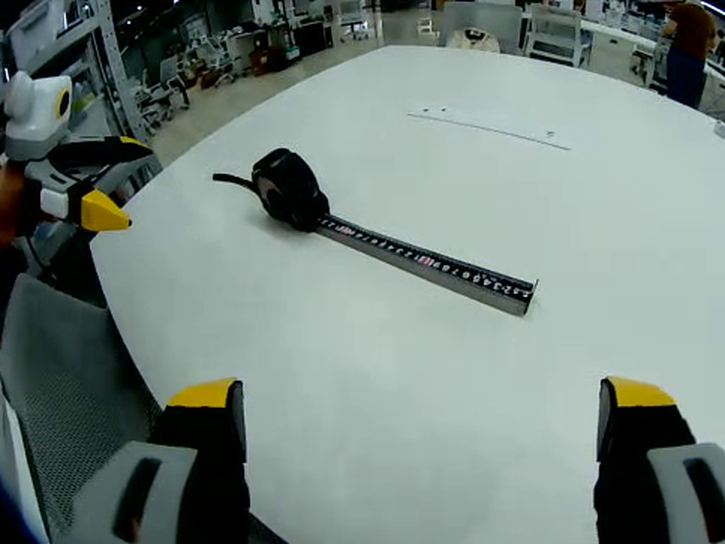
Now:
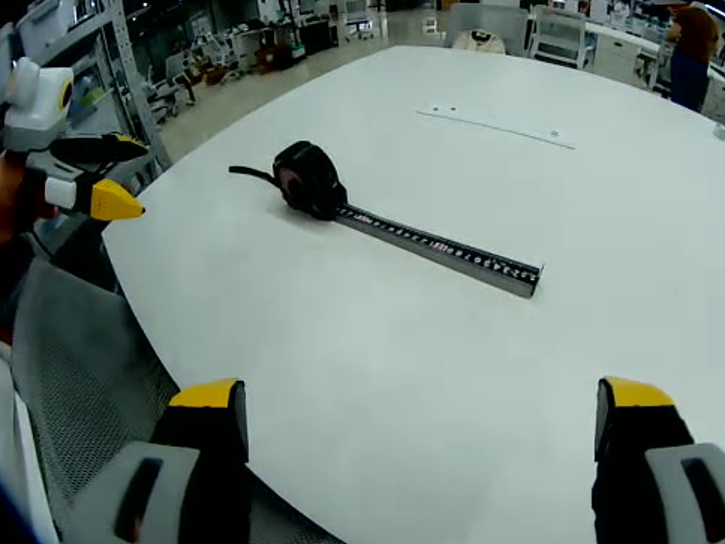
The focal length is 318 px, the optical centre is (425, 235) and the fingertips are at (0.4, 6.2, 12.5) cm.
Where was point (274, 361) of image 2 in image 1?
[262, 372]
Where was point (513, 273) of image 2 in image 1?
[504, 289]
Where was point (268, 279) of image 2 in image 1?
[248, 294]
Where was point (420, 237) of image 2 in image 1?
[404, 250]
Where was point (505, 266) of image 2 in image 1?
[496, 281]
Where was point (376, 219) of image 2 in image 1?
[359, 230]
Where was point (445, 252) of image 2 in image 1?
[431, 266]
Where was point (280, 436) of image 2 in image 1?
[273, 451]
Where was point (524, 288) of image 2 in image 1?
[516, 304]
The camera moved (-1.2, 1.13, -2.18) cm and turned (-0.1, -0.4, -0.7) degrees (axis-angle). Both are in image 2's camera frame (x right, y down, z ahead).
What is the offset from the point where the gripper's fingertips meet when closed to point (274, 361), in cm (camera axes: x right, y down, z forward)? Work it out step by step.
Same point in image 1: (262, 372)
Lens distortion: too large to triangulate
Depth ≈ 24.3 cm
Right of the camera ≈ -13.4 cm
Down from the camera ≈ 11.2 cm
Offset = (right, down, depth) − fingertips = (-13.4, 11.2, 24.3) − (0.4, 6.2, 12.5) = (-13.8, 5.0, 11.8) cm
Between the fingers? no
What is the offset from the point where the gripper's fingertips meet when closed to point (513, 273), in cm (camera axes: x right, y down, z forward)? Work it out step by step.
Same point in image 1: (504, 289)
Lens distortion: too large to triangulate
Depth ≈ 28.8 cm
Right of the camera ≈ 8.2 cm
Down from the camera ≈ 3.6 cm
Offset = (right, down, depth) − fingertips = (8.2, 3.6, 28.8) − (0.4, 6.2, 12.5) = (7.8, -2.6, 16.3) cm
Between the fingers? no
